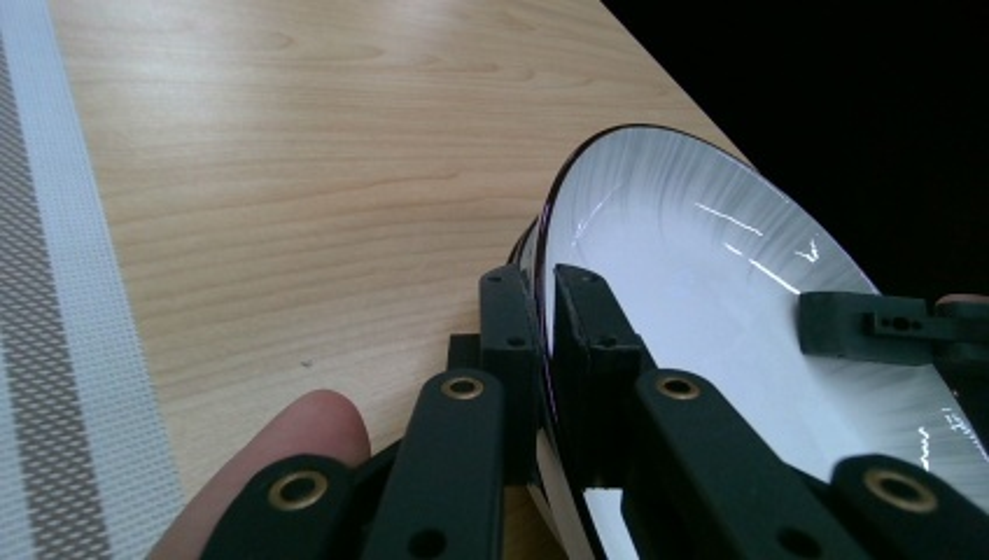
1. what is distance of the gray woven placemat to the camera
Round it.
about 4 inches
